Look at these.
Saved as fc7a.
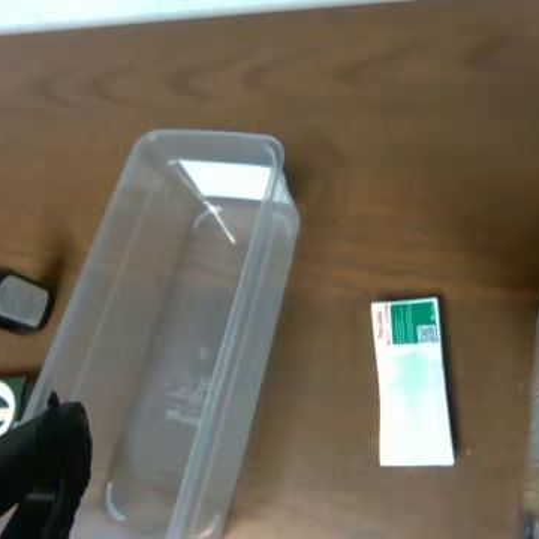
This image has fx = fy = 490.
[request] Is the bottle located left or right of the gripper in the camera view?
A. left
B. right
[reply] A
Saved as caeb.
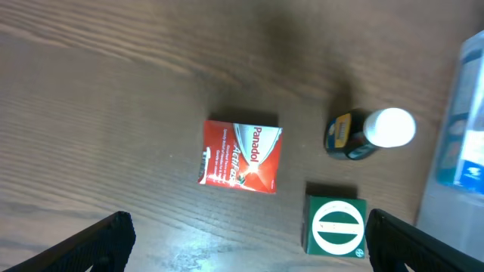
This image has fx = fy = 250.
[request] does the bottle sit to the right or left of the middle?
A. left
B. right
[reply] B
